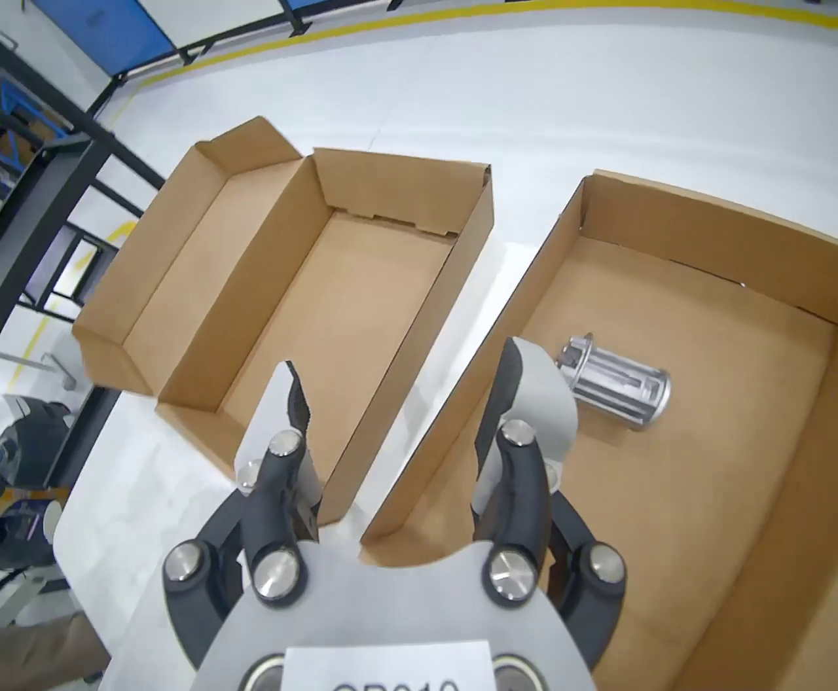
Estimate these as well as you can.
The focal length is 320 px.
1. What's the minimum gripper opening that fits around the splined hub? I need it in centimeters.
Approximately 3.9cm
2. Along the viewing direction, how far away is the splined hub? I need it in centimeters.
Approximately 20.6cm
